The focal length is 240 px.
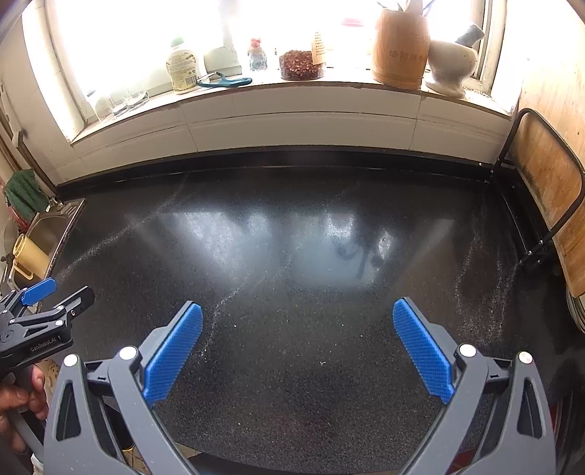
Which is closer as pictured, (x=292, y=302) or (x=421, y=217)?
(x=292, y=302)

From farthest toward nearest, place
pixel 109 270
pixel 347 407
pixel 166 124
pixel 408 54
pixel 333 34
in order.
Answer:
pixel 166 124
pixel 109 270
pixel 333 34
pixel 408 54
pixel 347 407

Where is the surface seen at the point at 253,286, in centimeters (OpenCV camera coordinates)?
(-5.6, 7.0, 33.4)

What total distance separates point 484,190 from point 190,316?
1.901ft

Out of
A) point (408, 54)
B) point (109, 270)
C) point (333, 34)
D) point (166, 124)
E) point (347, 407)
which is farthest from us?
point (166, 124)

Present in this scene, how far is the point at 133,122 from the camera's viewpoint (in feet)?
1.316

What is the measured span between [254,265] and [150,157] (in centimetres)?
40.7

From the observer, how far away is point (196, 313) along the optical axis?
0.357 feet

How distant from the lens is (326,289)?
0.320 metres

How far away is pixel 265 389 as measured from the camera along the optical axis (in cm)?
25.1

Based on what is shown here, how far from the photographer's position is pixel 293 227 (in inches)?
15.17

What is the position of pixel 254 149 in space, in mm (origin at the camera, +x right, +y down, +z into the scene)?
(-78, -177, 454)

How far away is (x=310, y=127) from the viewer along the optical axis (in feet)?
1.339

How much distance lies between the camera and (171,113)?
0.392 meters

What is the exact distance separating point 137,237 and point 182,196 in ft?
0.429

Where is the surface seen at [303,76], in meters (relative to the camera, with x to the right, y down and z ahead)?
(0.016, -0.266, 0.329)

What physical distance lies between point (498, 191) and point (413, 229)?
27.9cm

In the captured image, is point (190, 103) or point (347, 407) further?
point (190, 103)

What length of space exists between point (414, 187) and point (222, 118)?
1.302ft

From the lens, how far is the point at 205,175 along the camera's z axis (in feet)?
1.599

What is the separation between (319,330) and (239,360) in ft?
0.371

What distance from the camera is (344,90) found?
33.6cm

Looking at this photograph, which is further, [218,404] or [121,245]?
[121,245]
